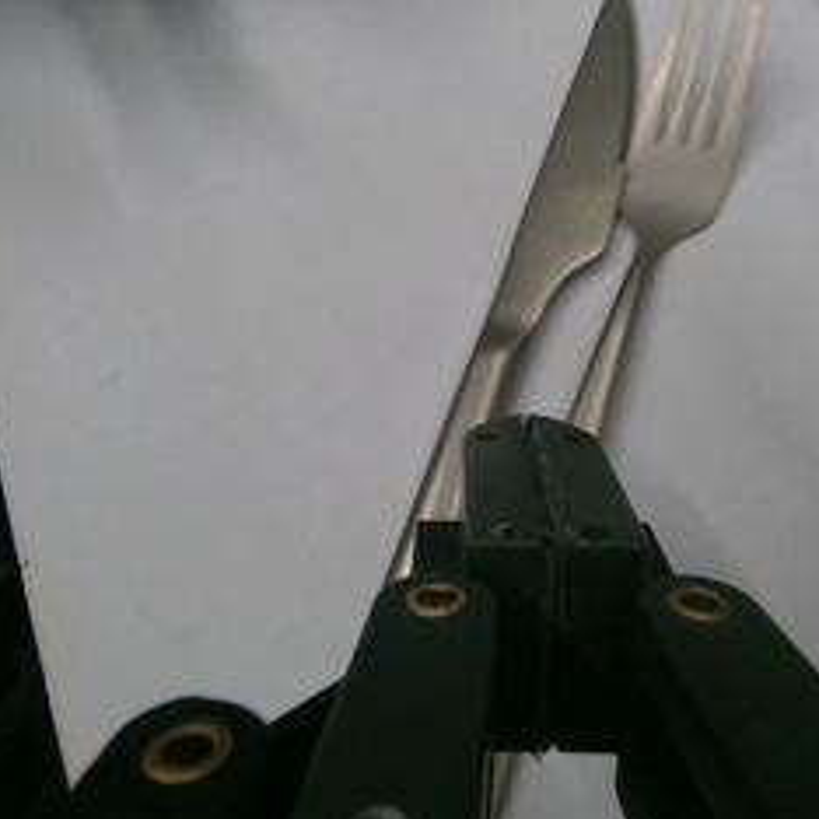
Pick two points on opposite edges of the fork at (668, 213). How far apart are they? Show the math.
Actual size ≈ 2.0 cm
Endpoints: (620, 203), (709, 223)
Apparent size = sqrt((709 - 620)^2 + (223 - 203)^2) = 91 px
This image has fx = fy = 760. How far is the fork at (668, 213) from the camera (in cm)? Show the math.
Distance from the camera = focal length * actual size / apparent size = 760 * 2.0 / 91 = 16.7 cm
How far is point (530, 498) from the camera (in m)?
0.083
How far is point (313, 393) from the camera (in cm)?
16.8
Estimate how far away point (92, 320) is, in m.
0.189
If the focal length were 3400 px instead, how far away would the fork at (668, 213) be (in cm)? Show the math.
Distance from the camera = focal length * actual size / apparent size = 3400 * 2.0 / 91 = 74.7 cm
